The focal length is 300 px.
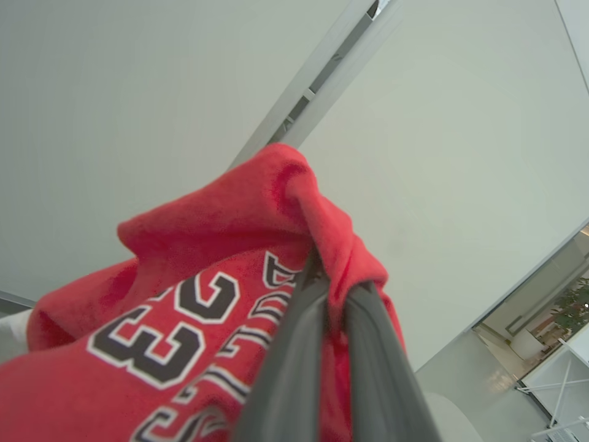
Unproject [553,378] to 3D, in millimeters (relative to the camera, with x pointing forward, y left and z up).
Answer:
(2832, -2710, -1662)

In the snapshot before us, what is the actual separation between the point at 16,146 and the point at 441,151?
2.629 feet

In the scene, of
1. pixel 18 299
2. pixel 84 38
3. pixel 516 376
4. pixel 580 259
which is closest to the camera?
pixel 84 38

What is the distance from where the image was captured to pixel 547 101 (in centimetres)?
63.8

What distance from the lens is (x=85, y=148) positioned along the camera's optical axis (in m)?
0.53

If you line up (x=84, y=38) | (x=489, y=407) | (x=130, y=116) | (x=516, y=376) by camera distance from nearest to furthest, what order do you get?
(x=84, y=38) → (x=130, y=116) → (x=489, y=407) → (x=516, y=376)

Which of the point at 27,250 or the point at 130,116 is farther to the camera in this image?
the point at 27,250

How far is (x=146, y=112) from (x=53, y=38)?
0.494ft

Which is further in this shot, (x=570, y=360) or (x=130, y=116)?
(x=570, y=360)

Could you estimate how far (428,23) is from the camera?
512 mm

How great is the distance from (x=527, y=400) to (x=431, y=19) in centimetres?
400.8

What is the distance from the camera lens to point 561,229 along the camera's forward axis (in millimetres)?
895

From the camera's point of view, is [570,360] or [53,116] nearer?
[53,116]

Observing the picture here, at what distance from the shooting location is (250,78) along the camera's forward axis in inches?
20.70

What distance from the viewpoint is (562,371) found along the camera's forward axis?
109.66 inches

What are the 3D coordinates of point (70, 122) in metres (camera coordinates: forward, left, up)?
(0.508, 0.360, 0.159)

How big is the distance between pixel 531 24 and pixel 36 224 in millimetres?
1022

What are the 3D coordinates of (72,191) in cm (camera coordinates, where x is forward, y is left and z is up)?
(56.5, 39.5, 5.3)

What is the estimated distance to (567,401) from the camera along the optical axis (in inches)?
103.22

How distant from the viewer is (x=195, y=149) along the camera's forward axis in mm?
571

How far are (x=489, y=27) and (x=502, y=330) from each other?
16.269ft

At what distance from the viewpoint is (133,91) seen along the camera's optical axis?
1.647 feet

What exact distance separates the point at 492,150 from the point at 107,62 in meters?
0.80
